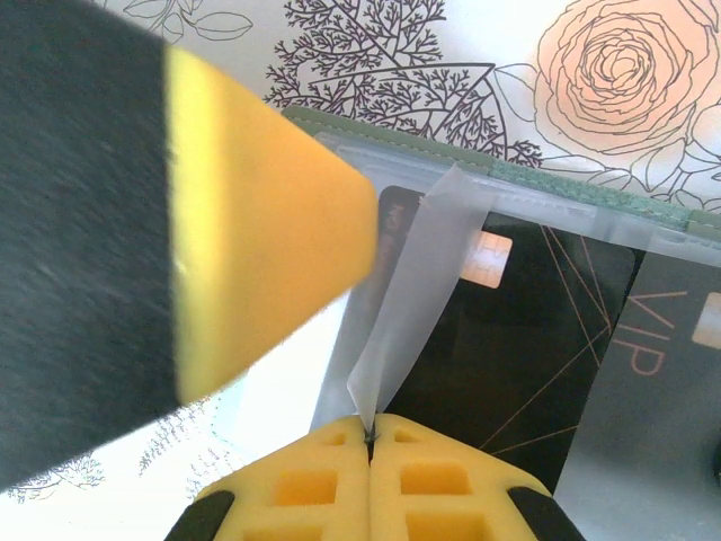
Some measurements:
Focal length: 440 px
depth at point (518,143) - 107 millimetres.
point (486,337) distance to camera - 109 millimetres.
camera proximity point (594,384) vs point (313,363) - Point (594,384).
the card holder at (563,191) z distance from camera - 103 millimetres.
